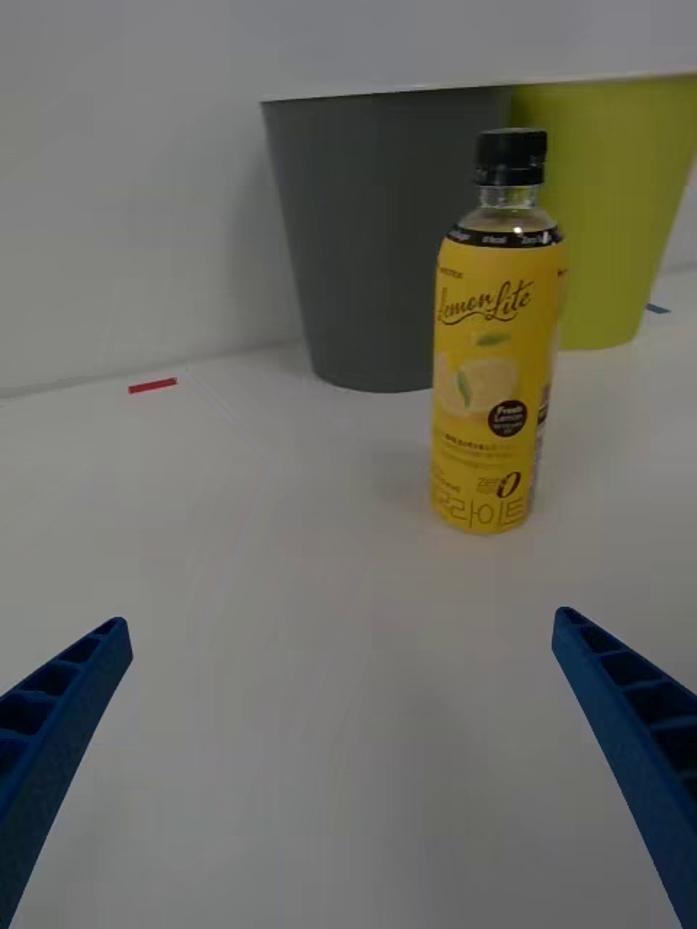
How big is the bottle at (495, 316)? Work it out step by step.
Real size ≈ 20.6 cm
Edges: (473, 533), (515, 130)
Size in the image = √((515 − 473)² + (533 − 130)²) = 405 px
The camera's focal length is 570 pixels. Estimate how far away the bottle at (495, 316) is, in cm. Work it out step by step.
Depth = focal length × real size / size in the image = 570 × 20.6 / 405 = 29.0 cm
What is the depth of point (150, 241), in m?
0.533
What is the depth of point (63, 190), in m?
0.490
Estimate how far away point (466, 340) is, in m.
0.279
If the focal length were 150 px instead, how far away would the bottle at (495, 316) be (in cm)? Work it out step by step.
Depth = focal length × real size / size in the image = 150 × 20.6 / 405 = 7.6 cm
